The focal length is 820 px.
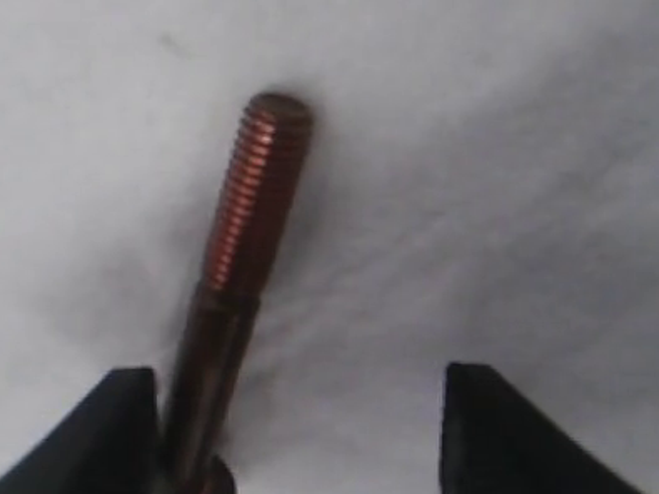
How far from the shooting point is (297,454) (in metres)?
0.14

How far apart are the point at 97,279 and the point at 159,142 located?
26mm

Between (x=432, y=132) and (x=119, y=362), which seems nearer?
(x=432, y=132)

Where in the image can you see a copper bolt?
(232, 286)

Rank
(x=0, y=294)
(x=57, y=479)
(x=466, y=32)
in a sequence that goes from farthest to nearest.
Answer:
1. (x=0, y=294)
2. (x=466, y=32)
3. (x=57, y=479)

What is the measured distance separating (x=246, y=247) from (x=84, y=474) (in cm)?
3.8

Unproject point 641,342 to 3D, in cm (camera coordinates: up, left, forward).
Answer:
(-1.5, -4.8, 13.1)

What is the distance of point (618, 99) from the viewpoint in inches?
4.32

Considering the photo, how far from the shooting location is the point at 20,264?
0.12 metres

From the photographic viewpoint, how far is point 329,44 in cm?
10.6

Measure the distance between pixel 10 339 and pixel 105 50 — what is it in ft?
0.17

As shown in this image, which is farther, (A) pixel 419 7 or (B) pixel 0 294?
(B) pixel 0 294

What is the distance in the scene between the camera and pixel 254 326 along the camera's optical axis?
5.12 inches

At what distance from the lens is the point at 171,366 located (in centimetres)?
13.5

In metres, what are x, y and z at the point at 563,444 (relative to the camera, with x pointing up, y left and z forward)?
(-0.022, -0.026, 0.094)

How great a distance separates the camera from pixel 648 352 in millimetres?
131

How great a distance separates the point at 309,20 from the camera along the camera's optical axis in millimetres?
105

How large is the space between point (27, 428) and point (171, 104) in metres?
0.07
